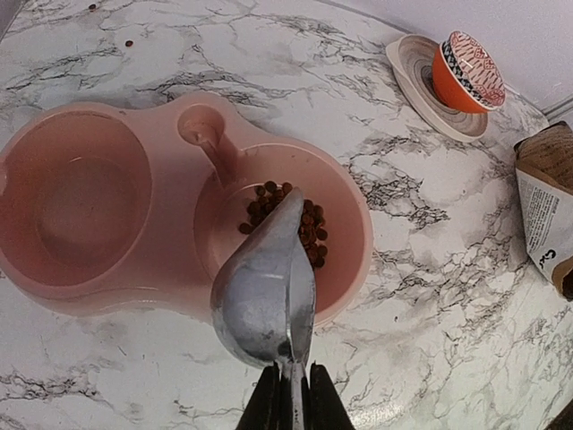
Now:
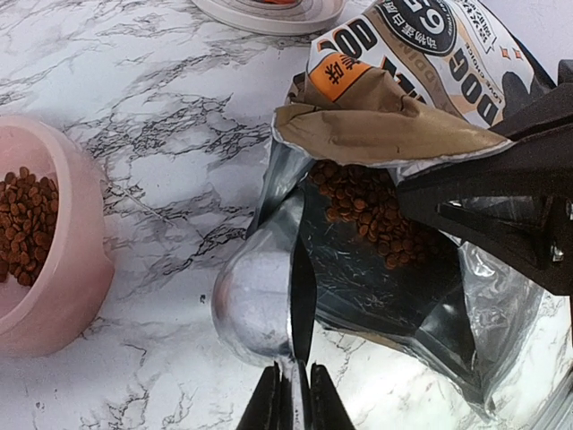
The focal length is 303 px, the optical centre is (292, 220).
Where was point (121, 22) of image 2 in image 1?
[345, 74]
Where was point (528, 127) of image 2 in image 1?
moved
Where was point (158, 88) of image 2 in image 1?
[381, 155]
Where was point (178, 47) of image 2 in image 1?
[390, 123]
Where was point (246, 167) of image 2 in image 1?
[428, 238]
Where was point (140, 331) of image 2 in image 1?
[356, 335]
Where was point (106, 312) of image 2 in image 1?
[337, 318]
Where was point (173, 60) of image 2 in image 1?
[388, 133]
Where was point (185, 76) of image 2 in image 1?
[397, 152]
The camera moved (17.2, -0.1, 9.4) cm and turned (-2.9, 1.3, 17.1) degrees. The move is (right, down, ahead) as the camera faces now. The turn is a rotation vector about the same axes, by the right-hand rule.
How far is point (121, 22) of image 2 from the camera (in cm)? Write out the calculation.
Match in image 1: (345, 74)
Lens distortion: too large to triangulate
Depth by eye ≈ 22.7 cm
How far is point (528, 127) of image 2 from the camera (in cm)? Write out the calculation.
Match in image 1: it moved, so can't triangulate
Depth by eye ≈ 7.0 cm
